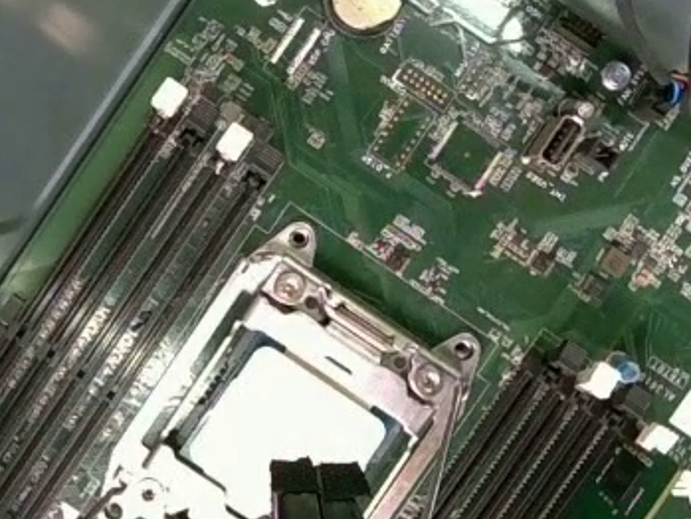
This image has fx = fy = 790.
How far does the point at 359,496 lie from the point of view of this shot?
A) 0.047m
B) 0.143m
C) 0.098m
D) 0.068m
Answer:
B
What's the camera's distance to the point at 458,369?
A) 0.737m
B) 0.409m
C) 0.126m
D) 0.227m
Answer:
D
Tell me the distance from the camera to the point at 125,234.
A) 0.386m
B) 0.213m
Answer:
B
Camera distance of the point at 432,391?
A) 0.151m
B) 0.221m
Answer:
B
how far away is the point at 331,236 from the camera in this shot
A) 0.497m
B) 0.332m
C) 0.222m
Answer:
C
